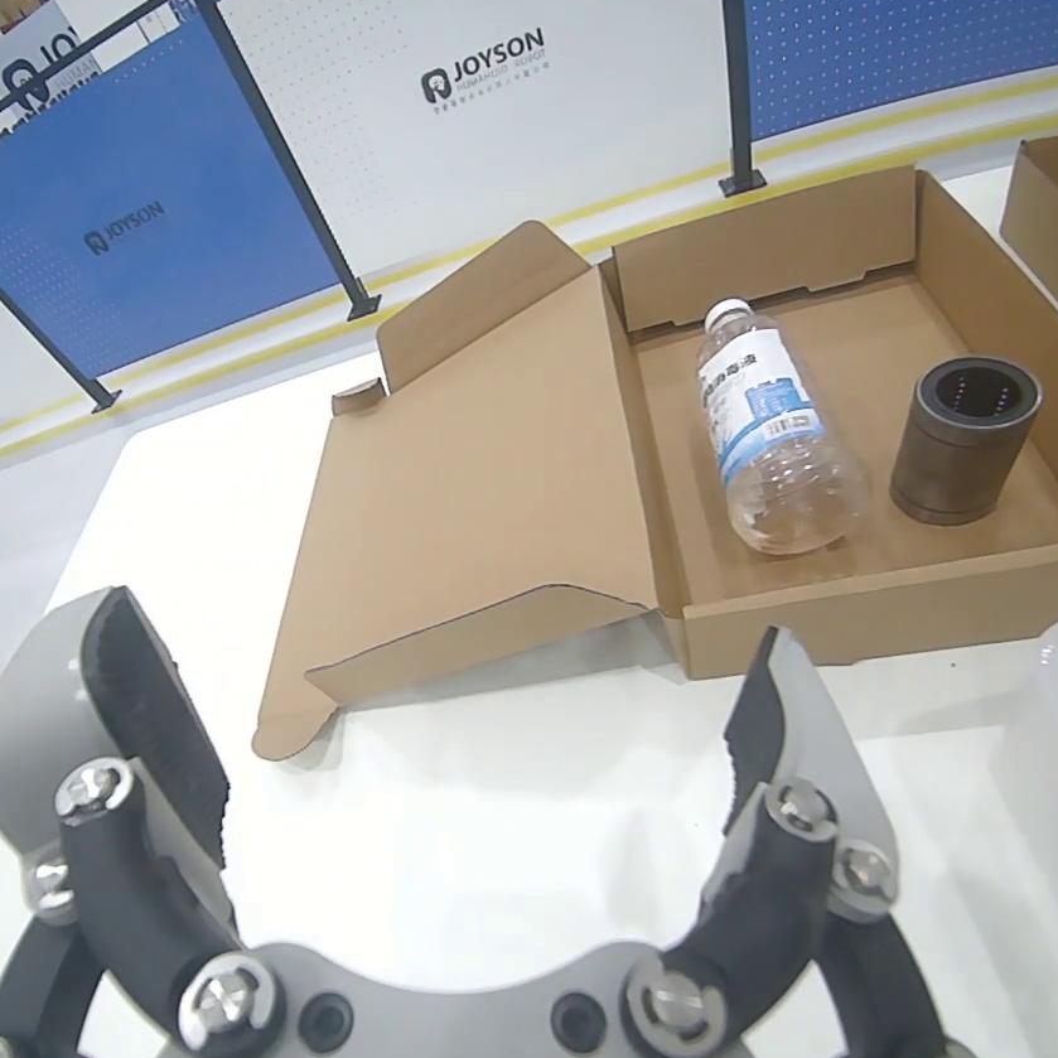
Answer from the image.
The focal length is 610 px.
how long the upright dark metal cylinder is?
8.3 centimetres
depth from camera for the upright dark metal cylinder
26.6 centimetres
